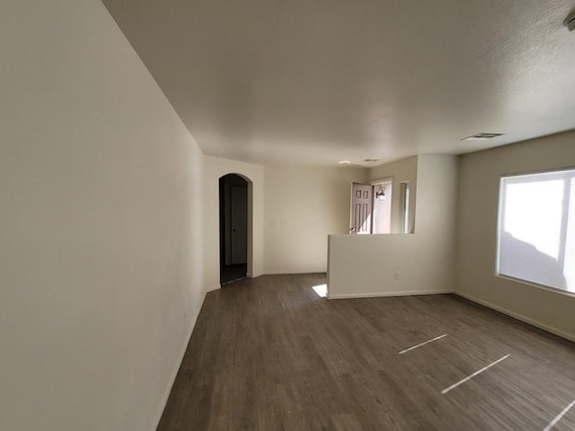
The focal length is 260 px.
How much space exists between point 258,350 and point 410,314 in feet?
7.82

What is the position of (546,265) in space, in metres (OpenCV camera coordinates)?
(3.27, 0.65, 3.42)

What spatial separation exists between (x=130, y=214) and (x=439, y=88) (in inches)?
87.7

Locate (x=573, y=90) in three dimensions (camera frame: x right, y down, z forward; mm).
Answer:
(2113, -921, 2073)

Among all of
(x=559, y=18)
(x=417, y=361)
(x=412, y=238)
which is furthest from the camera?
(x=412, y=238)

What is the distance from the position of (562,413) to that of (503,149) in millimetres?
3313

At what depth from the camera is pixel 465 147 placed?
161 inches

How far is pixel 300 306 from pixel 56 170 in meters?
3.70

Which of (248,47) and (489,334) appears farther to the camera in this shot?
(489,334)

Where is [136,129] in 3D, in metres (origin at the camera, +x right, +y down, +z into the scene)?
(-0.85, -0.48, 1.40)

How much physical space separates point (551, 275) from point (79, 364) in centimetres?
474

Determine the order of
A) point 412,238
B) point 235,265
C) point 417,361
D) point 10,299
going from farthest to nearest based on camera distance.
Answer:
point 235,265
point 412,238
point 417,361
point 10,299

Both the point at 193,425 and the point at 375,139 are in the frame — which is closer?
the point at 193,425

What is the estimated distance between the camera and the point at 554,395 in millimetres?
2175

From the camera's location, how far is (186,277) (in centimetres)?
273

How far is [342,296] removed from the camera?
174 inches

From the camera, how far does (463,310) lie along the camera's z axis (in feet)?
13.1

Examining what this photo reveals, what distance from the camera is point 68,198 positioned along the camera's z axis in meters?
0.81

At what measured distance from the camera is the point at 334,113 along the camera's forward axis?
8.05ft

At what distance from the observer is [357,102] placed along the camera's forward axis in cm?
221

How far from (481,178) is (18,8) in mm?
5261

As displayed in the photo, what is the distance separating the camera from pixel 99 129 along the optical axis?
1013 mm

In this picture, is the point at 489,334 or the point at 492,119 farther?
the point at 489,334
